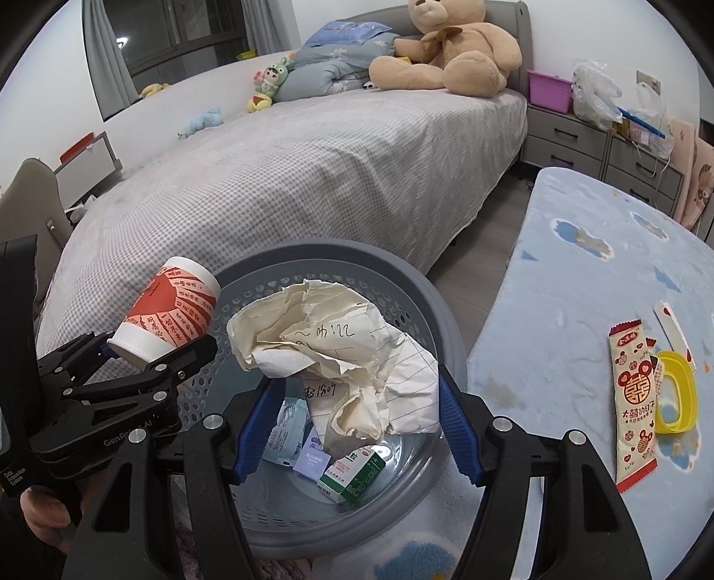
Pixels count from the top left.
The range from the camera to the surface at (388,201) is 47.0cm.
Depth-wise, of the surface at (313,175) and the surface at (446,323), the nearer is the surface at (446,323).
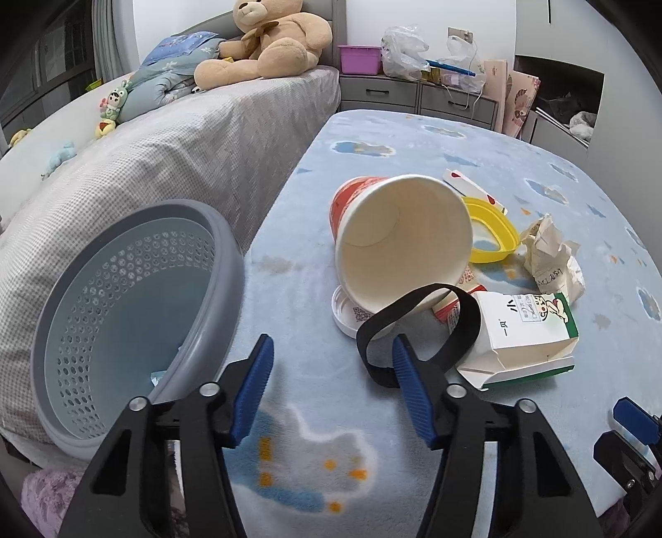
The range from the camera to the surface at (247,402) is 7.8cm.
Depth-wise, of the surface at (229,392) and the surface at (258,249), the nearer is the surface at (229,392).
